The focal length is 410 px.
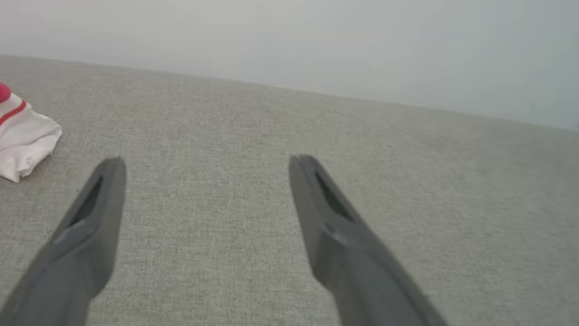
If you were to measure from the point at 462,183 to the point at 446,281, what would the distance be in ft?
0.378

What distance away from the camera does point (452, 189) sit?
0.362 meters

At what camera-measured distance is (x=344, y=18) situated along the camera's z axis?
591 mm

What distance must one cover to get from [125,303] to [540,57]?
0.711 m

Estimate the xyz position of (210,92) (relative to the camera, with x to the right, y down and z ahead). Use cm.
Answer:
(-7.9, -7.0, 40.9)

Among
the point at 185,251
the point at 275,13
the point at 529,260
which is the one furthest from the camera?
the point at 275,13

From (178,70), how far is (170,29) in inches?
2.57

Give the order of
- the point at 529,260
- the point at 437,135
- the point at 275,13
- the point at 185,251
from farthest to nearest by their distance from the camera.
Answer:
1. the point at 275,13
2. the point at 437,135
3. the point at 529,260
4. the point at 185,251

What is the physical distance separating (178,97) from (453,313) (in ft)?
0.894

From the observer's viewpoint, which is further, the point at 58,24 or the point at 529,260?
the point at 58,24

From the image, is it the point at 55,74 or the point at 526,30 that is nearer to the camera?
the point at 55,74

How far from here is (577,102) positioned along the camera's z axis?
766 mm

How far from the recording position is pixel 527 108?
75.4 centimetres

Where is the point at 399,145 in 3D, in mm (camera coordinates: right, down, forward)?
(97, -17, 402)

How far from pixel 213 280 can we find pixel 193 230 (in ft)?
0.120

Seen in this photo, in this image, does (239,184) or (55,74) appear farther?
(55,74)

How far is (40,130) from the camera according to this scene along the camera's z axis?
269 mm

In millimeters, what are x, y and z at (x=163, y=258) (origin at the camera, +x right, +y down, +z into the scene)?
(-73, 56, 239)

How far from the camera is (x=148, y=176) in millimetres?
286

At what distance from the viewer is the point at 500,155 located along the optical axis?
1.435 feet

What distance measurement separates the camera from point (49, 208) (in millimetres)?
245

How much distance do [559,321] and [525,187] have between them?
13.7cm

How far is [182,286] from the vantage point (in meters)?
0.231
